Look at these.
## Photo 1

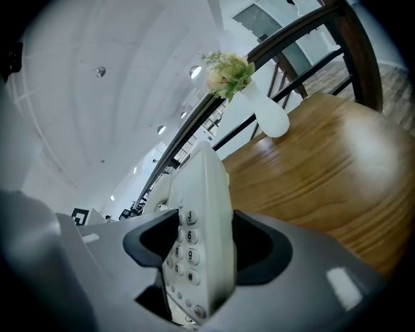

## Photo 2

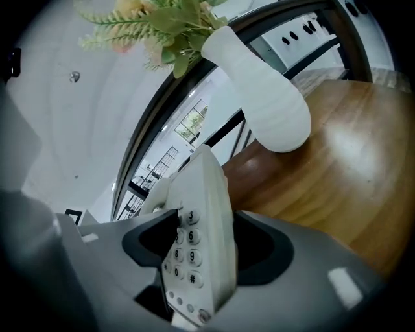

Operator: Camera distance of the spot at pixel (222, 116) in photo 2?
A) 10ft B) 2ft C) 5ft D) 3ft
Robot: C
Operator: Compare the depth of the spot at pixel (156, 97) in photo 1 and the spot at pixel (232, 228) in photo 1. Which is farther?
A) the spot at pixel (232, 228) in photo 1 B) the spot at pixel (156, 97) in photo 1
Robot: B
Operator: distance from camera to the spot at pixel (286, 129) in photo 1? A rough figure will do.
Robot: 1ft.
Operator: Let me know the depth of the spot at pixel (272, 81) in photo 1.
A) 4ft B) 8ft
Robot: A
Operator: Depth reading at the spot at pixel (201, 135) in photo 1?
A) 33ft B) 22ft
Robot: B
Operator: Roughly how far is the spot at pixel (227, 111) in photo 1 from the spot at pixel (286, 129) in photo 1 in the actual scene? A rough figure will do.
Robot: 6ft.
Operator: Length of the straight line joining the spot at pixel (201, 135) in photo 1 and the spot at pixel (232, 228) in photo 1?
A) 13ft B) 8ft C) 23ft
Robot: C
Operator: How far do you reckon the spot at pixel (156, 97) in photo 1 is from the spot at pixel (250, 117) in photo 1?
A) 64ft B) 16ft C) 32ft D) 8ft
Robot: B
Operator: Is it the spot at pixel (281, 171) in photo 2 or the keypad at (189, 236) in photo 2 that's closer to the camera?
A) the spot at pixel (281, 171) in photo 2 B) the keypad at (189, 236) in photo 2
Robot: B
